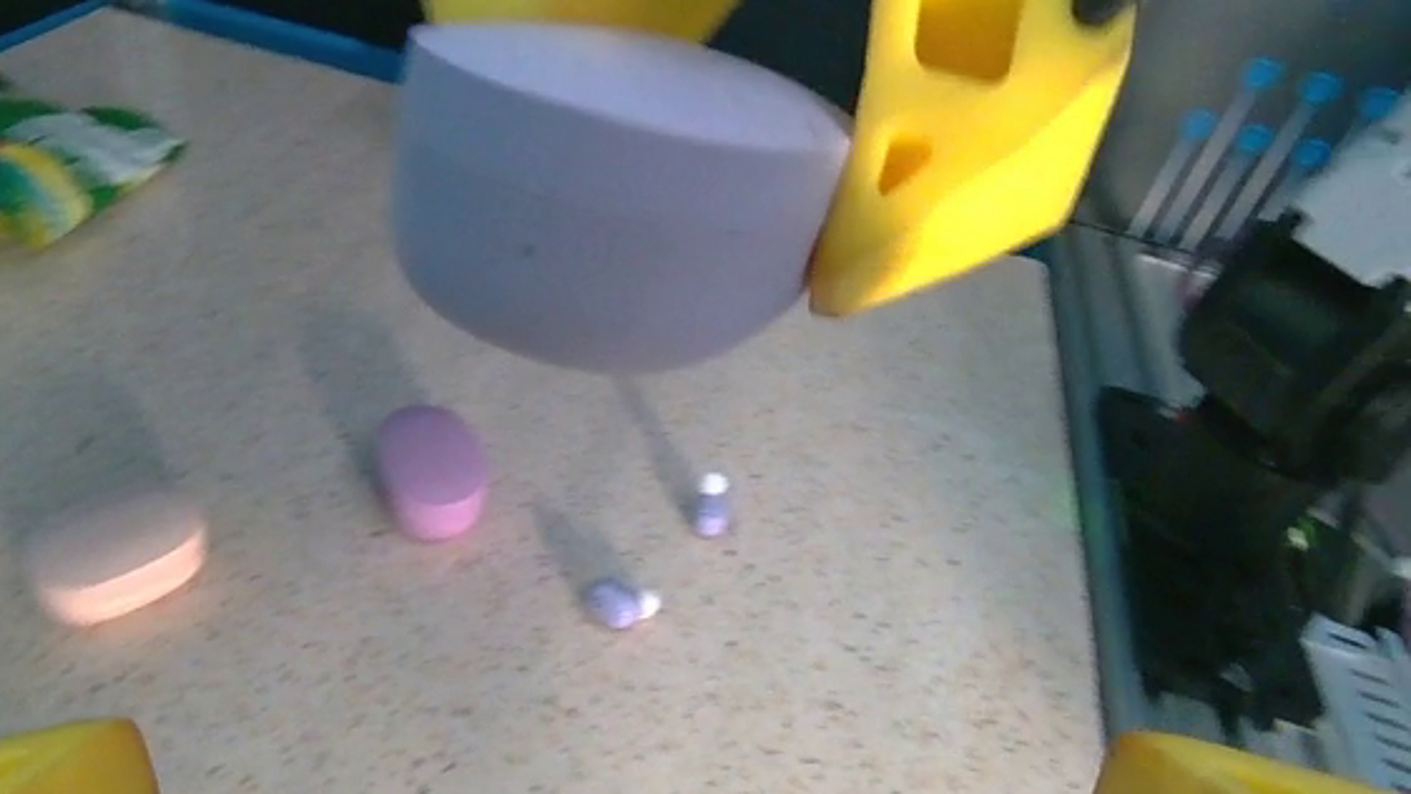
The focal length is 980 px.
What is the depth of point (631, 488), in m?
0.427
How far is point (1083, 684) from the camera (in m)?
0.383
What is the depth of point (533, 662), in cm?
35.3
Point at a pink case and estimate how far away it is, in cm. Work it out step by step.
Pixel: (124, 551)
Edges: (99, 502), (138, 608)
Size in the image = √((138 - 99)² + (608 - 502)²) = 113 px
True size ≈ 4.0 cm
Depth = focal length × true size / size in the image = 980 × 4.0 / 113 = 34.7 cm
